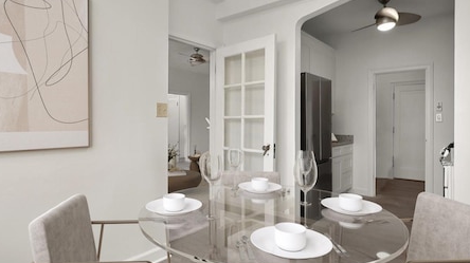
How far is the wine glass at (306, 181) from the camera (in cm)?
154.2
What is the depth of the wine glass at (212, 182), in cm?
162.7
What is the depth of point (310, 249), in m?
1.064
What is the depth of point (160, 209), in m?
1.498
